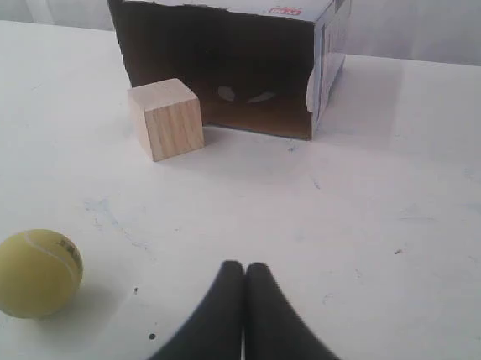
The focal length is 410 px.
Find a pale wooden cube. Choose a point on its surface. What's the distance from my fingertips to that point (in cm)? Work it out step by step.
Where the fingertips would meet: pixel (243, 294), depth: about 12.0 cm
Pale wooden cube: pixel (166, 117), depth: about 42.3 cm
Ahead = object depth - fingertip depth = 42.3 - 12.0 = 30.3 cm
Right of the fingertips: about -8.0 cm
Down from the fingertips: about -10.0 cm
Straight-line distance = sqrt(ahead^2 + right^2 + down^2) = sqrt(30.3^2 + (-8.0)^2 + (-10.0)^2) = 32.9 cm
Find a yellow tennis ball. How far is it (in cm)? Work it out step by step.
Location: (33, 273)
Edges: (33, 229), (33, 318)
Span in the image = 318 - 229 = 89 px
Real span: about 5.7 cm
Distance from the camera = focal length * real span / span in the image = 410 * 5.7 / 89 = 26.3 cm
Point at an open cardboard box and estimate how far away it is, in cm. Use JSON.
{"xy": [229, 59], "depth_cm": 44.6}
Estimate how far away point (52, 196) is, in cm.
40.2
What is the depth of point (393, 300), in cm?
29.6
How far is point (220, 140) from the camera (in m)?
0.476
